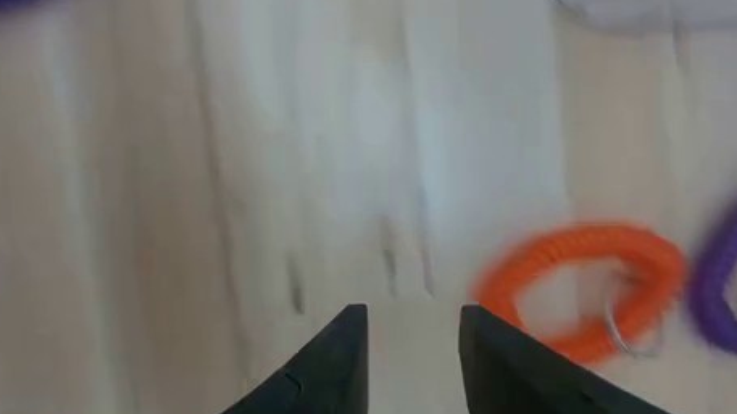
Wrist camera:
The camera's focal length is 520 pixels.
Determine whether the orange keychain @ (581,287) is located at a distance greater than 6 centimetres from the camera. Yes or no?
yes
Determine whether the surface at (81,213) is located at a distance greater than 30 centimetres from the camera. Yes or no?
no
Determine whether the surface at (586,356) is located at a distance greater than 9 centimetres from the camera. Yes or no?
yes
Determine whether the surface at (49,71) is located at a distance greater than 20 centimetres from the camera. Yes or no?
no
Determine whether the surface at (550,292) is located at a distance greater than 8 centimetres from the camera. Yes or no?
yes
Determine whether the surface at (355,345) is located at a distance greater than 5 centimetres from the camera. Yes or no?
yes
